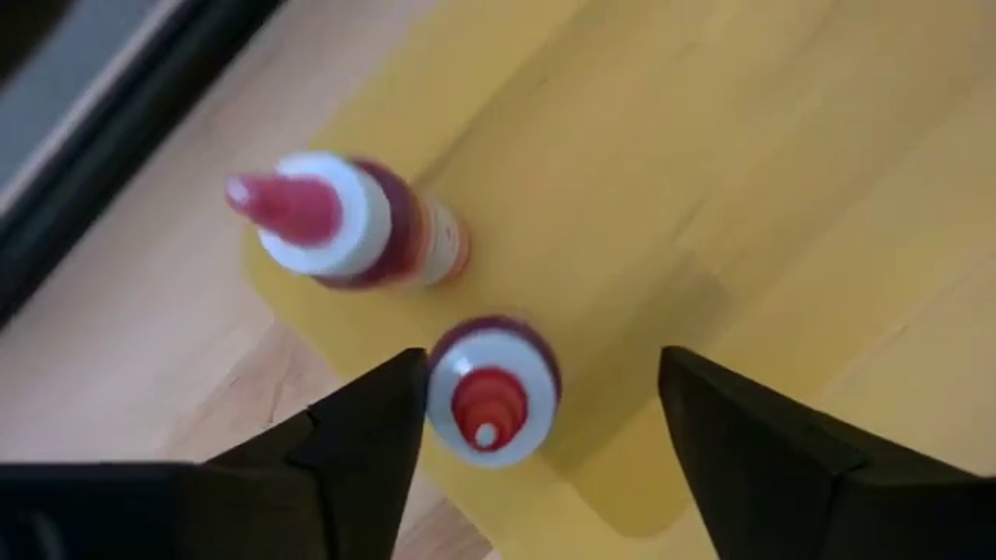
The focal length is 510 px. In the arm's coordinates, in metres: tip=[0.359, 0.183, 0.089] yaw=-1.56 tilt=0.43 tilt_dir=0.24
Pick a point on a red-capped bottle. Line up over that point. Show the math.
Red-capped bottle: at (490, 391)
Where the gripper would land: (548, 373)
Gap right in the picture ≈ -0.011 m
Gap up in the picture ≈ -0.002 m
Picture right, in the arm's axes = (cos(yaw), sin(yaw)) = (cos(-1.56), sin(-1.56)) = (0.011, -1.000)
Picture up, in the arm's axes = (-sin(yaw), cos(yaw)) = (1.000, 0.011)
Move = gap right × picture right + gap up × picture up = -0.011 × (0.011, -1.000) + (-0.002) × (1.000, 0.011) = (-0.002, 0.011) m
New position = tip + move = (0.359, 0.183) + (-0.002, 0.011) = (0.357, 0.194) m
Length of the move = √((-0.002)² + 0.011²) = 0.011 m
Already lined up (within 0.02 m)? 0.011 < 0.02, so yes
